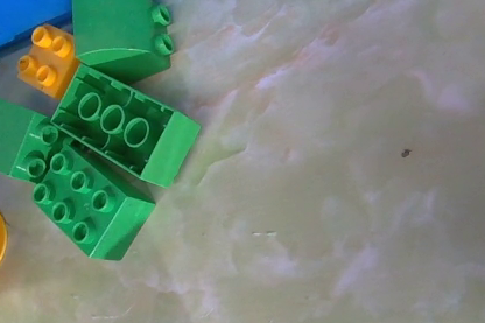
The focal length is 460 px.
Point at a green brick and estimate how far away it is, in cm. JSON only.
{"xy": [97, 209], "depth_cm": 18.9}
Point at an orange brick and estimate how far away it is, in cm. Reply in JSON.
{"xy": [48, 67], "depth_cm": 21.5}
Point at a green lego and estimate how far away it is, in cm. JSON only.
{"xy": [131, 130], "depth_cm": 19.3}
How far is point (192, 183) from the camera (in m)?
0.201
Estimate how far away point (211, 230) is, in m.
0.194
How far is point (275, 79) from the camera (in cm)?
19.5
